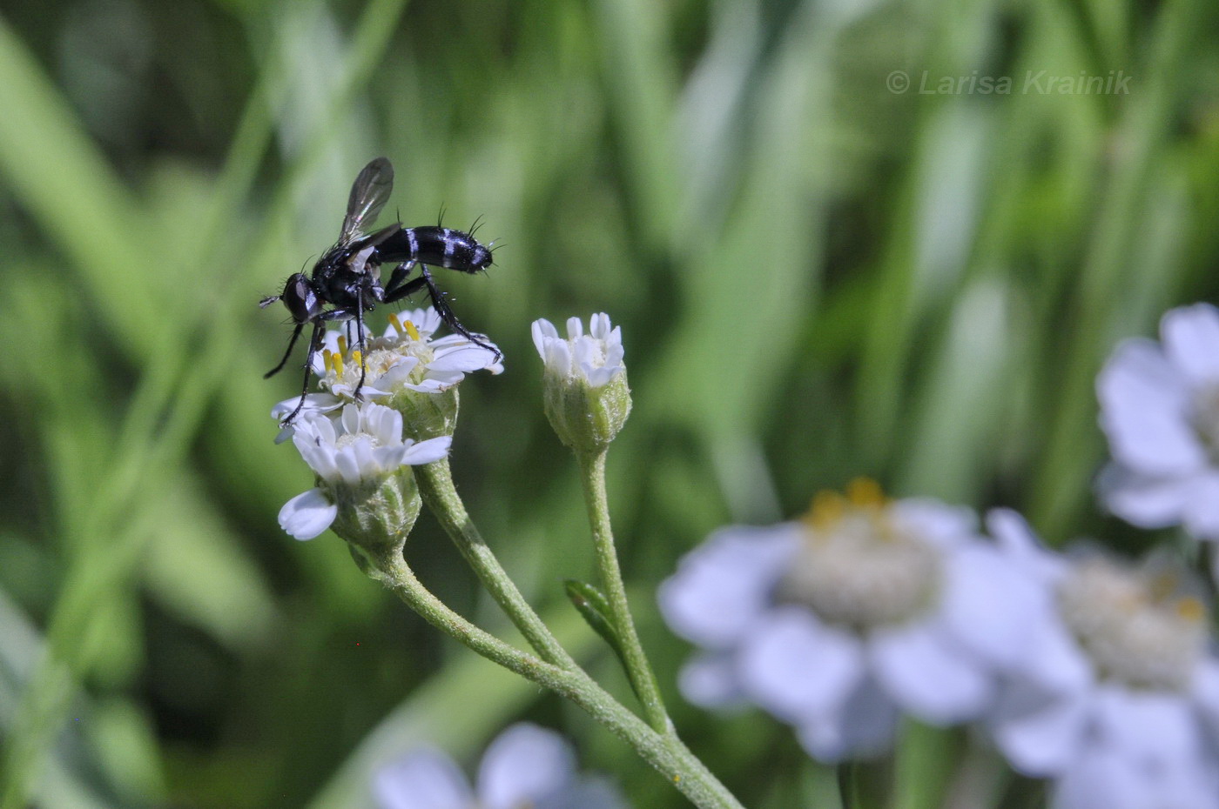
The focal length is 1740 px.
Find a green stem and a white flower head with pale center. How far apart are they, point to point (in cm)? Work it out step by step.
Green stem: at (619, 591), depth ≈ 6.5 cm
White flower head with pale center: at (850, 620), depth ≈ 6.0 cm
Gap across the image ≈ 0.8 cm
Depth gap = 6.5 - 6.0 = 0.5 cm
Distance = √(gap across the image² + depth gap²) = √(0.8² + 0.5²) = 0.9 cm
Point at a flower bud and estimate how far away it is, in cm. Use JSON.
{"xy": [584, 382], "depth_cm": 6.8}
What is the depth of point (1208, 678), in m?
0.064
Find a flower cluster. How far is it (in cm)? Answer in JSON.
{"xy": [375, 425], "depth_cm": 6.5}
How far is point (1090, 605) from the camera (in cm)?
6.4
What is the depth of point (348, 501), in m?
0.063
